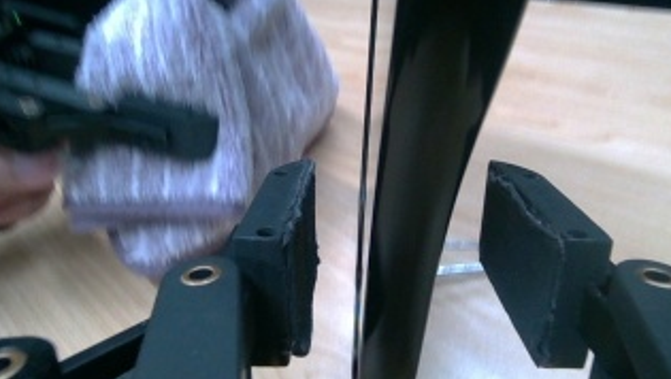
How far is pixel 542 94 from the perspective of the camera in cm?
32.8

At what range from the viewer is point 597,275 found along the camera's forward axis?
7.1 centimetres

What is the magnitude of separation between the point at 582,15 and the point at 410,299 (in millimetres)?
455

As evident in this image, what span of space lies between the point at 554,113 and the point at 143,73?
0.254m

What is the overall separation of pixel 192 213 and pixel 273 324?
0.458ft

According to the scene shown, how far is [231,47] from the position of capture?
0.647ft

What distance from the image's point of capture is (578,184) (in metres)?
0.248

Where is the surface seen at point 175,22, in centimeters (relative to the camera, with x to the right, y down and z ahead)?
(-6.3, -6.6, 18.5)

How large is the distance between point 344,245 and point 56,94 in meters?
0.142

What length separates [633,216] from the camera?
0.730 ft

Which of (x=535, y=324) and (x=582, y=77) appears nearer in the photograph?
(x=535, y=324)

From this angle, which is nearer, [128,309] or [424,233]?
[424,233]

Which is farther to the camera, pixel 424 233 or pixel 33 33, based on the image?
pixel 33 33

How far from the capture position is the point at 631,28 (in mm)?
392

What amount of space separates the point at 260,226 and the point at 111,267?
214mm

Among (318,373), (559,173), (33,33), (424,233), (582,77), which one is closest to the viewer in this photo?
(424,233)

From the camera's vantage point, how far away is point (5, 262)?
0.911 ft

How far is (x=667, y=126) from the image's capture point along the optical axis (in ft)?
0.898

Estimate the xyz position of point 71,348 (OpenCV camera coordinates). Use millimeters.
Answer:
(-121, 73, 219)

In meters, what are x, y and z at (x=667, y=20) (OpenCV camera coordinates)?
(0.299, -0.153, 0.395)

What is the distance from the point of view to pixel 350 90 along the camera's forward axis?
0.380m

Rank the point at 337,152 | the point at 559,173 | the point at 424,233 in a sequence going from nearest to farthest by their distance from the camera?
the point at 424,233 < the point at 559,173 < the point at 337,152
